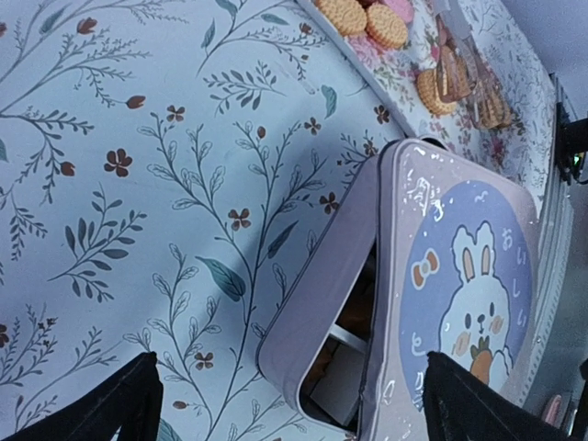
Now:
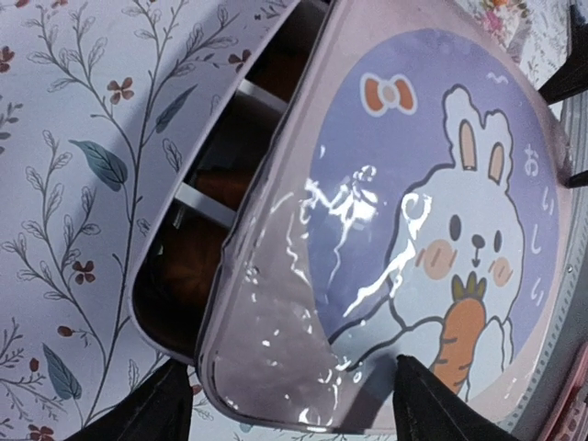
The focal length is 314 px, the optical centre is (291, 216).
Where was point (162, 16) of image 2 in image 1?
[270, 154]
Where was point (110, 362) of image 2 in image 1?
[215, 426]
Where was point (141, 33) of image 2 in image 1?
[254, 168]
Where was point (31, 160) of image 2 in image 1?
[158, 268]
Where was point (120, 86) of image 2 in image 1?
[239, 216]
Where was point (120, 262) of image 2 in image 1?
[235, 353]
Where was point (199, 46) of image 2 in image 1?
[299, 187]
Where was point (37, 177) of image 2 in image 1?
[164, 284]
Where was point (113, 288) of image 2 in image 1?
[227, 372]
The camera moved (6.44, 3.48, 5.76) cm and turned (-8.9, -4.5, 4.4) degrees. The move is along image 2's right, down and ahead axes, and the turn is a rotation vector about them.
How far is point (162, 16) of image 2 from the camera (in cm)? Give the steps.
In image 1: (270, 154)
Lens distortion: too large to triangulate
Depth by eye ≈ 13.0 cm
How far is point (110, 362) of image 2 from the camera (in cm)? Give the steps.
In image 1: (215, 426)
Lens distortion: too large to triangulate
Depth by eye ≈ 12.5 cm
